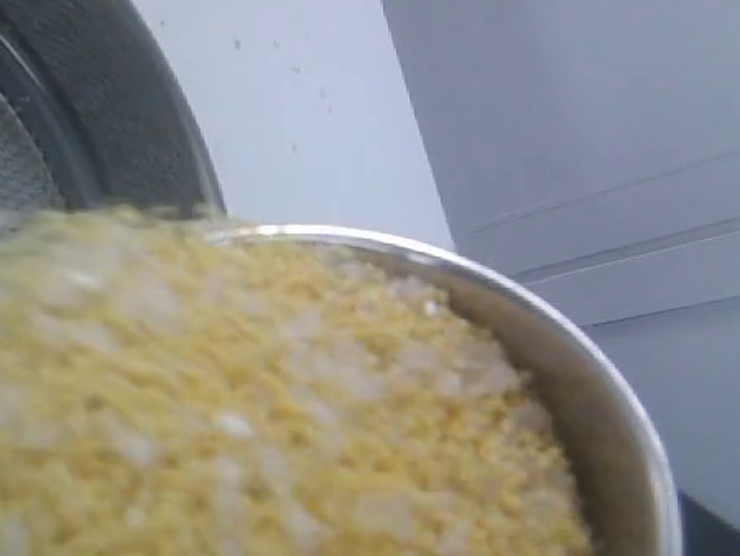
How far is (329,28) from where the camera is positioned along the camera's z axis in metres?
0.400

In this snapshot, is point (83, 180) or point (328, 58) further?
point (328, 58)

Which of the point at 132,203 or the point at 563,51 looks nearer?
the point at 132,203

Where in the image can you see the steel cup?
(617, 431)

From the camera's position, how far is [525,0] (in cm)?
89.5

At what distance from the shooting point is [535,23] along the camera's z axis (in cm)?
89.5

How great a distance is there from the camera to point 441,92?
975mm

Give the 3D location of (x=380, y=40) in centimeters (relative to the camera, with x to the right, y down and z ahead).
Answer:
(0.6, -12.8, 43.6)

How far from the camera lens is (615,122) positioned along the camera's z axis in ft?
2.851

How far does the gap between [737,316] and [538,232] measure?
0.219m

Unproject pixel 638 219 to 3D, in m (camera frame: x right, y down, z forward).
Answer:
(0.280, -0.061, 0.875)

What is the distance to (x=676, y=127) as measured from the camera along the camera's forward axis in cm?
83.6

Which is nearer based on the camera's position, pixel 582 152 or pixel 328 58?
pixel 328 58

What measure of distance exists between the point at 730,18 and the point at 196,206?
0.707 m

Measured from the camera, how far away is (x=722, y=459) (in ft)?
2.800

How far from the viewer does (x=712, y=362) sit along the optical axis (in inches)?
33.58

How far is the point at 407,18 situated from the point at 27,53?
0.794 meters

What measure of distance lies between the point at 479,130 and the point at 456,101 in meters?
0.045
